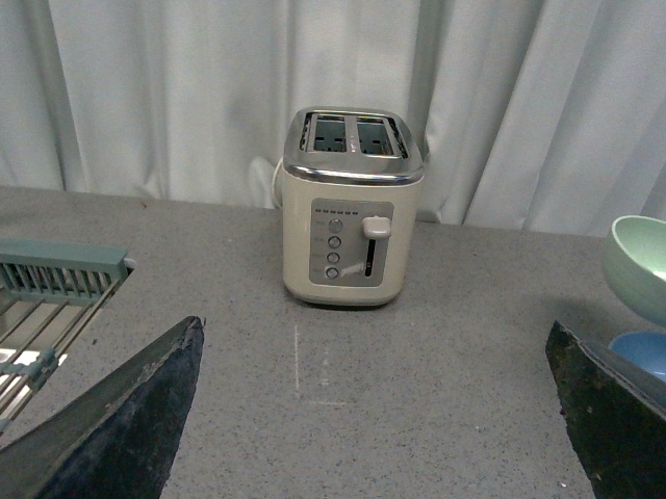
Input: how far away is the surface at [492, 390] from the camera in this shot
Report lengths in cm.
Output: Around 42.5 cm
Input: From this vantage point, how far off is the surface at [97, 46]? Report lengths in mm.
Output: Around 593 mm
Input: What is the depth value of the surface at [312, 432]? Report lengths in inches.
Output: Around 14.6 in
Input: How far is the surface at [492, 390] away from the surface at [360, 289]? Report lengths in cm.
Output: Around 17.5 cm
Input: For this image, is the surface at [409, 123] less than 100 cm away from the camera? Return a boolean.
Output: True
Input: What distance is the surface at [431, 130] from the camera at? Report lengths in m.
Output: Around 0.603 m
